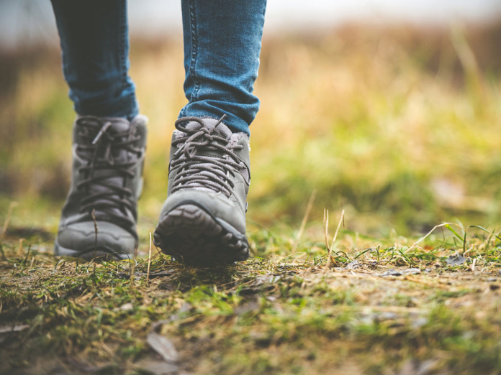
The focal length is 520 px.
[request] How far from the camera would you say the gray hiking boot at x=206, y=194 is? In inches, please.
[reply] 21.9
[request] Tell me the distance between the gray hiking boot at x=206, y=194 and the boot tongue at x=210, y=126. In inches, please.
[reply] 3.8
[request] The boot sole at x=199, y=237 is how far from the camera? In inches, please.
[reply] 21.5
